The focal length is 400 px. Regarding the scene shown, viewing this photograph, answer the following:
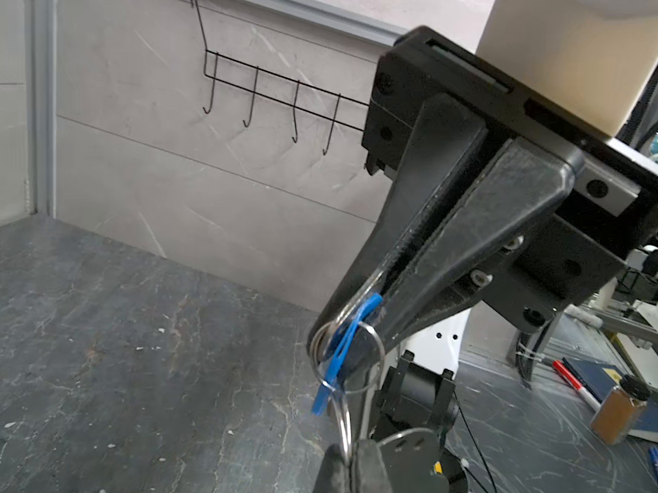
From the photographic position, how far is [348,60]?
2.220 feet

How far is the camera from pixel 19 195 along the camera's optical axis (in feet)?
2.73

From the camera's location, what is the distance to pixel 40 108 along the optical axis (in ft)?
2.62

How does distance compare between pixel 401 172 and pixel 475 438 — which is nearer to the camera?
pixel 401 172

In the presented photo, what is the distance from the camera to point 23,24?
73.8 cm

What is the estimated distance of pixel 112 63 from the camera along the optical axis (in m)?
0.77

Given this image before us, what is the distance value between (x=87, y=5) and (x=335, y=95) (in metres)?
0.47

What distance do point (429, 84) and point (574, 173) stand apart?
0.05 m

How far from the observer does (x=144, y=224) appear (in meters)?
0.87

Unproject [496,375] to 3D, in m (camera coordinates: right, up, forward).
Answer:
(0.316, -0.225, 0.739)

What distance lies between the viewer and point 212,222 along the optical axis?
2.750 feet

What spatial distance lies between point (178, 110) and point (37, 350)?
0.44 metres

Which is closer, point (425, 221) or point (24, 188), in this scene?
point (425, 221)

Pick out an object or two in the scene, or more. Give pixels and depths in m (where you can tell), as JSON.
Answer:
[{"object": "blue-tagged key", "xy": [337, 363], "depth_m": 0.101}, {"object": "thin wire ring", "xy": [342, 418]}]

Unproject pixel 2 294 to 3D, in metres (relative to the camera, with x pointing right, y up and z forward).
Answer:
(-0.476, -0.066, 0.621)

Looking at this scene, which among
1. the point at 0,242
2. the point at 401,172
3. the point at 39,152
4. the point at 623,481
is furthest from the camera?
the point at 39,152

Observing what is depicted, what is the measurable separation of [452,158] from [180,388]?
1.746 feet

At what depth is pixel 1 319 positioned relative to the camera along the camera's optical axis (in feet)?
1.90
